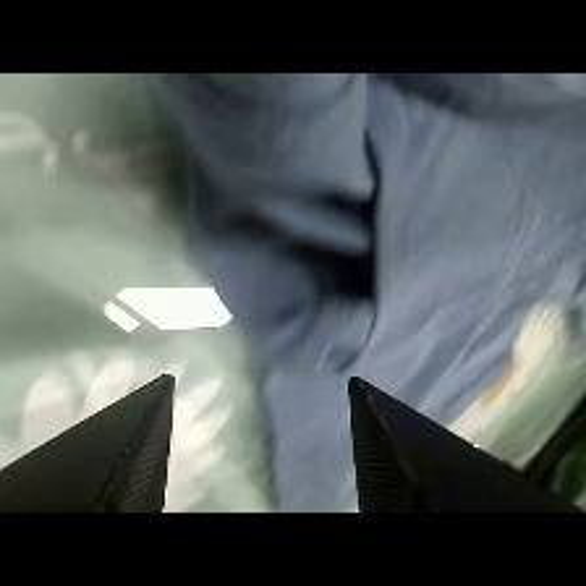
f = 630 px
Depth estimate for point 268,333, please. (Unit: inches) Roughly 8.6 inches.
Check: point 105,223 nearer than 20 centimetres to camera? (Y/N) Y.
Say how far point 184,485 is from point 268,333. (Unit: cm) Roughly 7.0 centimetres.
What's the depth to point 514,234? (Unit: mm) Roughly 311 millimetres.
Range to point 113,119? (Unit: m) Roughly 0.136 metres.
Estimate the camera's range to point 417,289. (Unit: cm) Roughly 27.5 centimetres.
